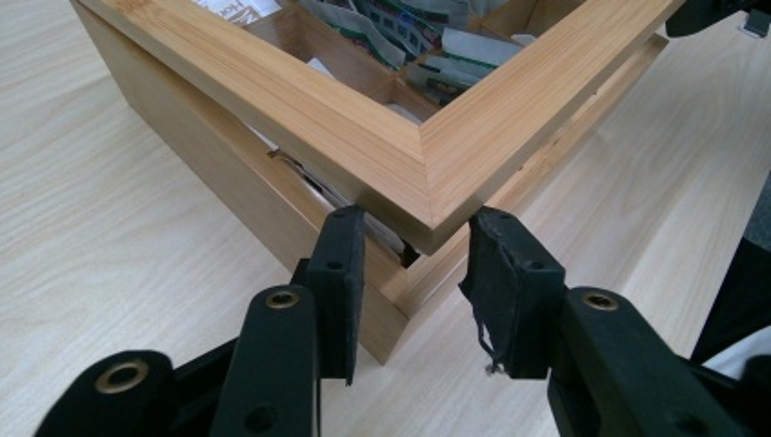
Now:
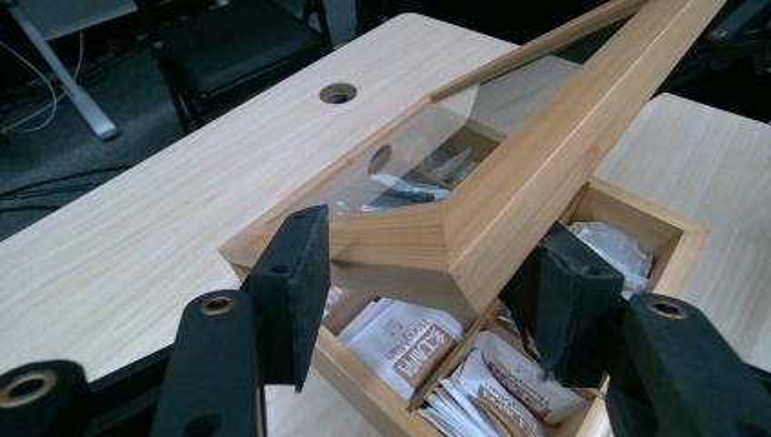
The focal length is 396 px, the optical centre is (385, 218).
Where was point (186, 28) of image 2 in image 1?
out of view
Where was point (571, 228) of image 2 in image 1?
[518, 40]
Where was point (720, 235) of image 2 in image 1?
[673, 96]
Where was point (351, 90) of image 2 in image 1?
out of view
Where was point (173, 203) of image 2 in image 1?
out of view
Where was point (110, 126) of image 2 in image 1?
out of view
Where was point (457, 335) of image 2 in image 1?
hidden
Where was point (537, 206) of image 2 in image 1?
moved
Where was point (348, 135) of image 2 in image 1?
out of view
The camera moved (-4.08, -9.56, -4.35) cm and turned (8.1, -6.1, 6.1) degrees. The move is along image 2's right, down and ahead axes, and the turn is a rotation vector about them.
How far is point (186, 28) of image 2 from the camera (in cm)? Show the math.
Match in image 1: out of view, so can't triangulate
Estimated depth ~ 112.0 cm
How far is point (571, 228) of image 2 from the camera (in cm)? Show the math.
Match in image 1: (518, 40)
Lens distortion: small
Corrected for the turn = (518, 40) rotated by (-8.1, 6.1, -6.1) degrees = (541, 83)
Parallax in y = 83 - 228 = -145 px
Pixels from centre = 83 - 218 = -135 px
Depth = (focal length * move down - pixels from centre * move ahead) / parallax = (396 * (-9.56) - (-135) * (-4.35)) / (-145) = (-3785.76 - 587.25) / (-145) = -4373.01 / (-145) = 30.2 cm
